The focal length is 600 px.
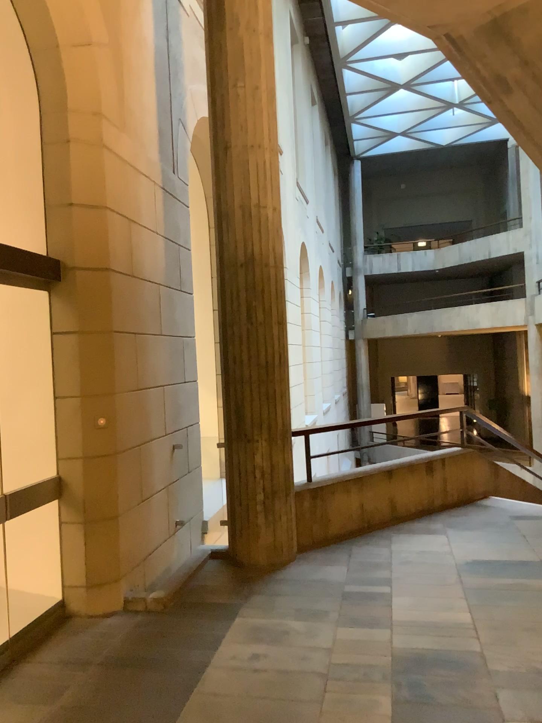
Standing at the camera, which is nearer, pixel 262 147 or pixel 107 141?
pixel 107 141

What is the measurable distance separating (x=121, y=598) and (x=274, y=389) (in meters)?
1.73

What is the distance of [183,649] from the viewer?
315 cm

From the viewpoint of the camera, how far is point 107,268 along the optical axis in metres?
3.77

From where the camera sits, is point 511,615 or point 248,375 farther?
point 248,375

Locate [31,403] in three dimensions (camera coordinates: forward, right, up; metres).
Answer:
(3.88, -1.54, -0.32)

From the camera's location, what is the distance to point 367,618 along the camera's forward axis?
344cm

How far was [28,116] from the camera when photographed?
3.86 m

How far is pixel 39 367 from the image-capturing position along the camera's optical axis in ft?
12.9

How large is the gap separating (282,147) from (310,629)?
11.2 feet

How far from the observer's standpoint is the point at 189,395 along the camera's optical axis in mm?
4879

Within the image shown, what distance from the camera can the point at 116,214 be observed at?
3.90 m

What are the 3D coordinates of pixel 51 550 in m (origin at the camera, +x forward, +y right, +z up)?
(3.73, -1.36, -1.23)

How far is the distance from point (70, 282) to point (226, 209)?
1.30 m

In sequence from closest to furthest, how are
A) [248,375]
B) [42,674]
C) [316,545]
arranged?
[42,674], [248,375], [316,545]

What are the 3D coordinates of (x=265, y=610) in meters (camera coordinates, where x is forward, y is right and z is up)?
(3.61, -0.03, -1.54)

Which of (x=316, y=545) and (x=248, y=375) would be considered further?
(x=316, y=545)

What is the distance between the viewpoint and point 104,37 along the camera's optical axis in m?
3.73

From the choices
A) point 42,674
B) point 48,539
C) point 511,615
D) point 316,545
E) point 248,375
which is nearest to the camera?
point 42,674

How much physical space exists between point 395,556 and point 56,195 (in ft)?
11.3

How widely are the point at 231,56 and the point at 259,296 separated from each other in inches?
69.6

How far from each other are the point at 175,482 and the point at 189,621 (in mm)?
1307

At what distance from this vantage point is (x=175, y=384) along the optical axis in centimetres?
470
